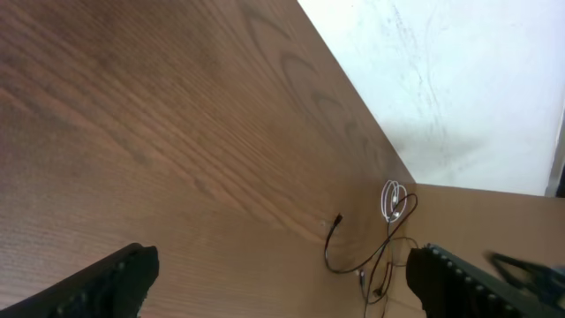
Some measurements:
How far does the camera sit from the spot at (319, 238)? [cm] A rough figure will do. 58 cm
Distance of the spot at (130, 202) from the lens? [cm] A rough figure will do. 30 cm
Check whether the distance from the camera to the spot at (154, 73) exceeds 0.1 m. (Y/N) Y
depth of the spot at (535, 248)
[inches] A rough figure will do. 31 in
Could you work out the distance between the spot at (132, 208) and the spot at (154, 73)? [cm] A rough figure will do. 15 cm
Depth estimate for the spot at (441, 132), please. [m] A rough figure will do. 0.70 m
